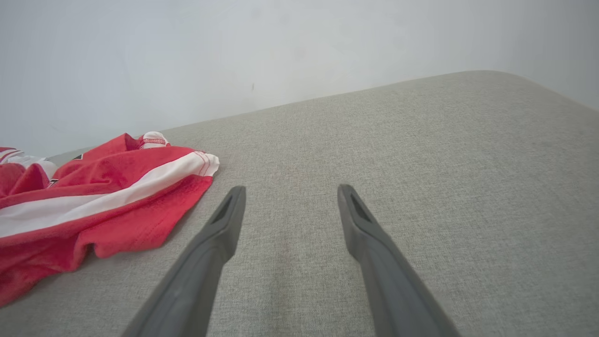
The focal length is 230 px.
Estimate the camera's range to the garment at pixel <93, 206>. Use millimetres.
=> Looks like 190 millimetres.
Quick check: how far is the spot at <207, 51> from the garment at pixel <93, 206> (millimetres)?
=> About 433 millimetres.
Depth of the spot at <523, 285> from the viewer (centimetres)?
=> The spot at <523, 285> sits about 12.8 centimetres away.
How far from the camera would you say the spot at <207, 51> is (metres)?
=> 0.489 metres, roughly.
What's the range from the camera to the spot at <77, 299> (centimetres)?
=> I'd say 17.5 centimetres.
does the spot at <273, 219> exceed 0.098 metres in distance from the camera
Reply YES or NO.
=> YES.
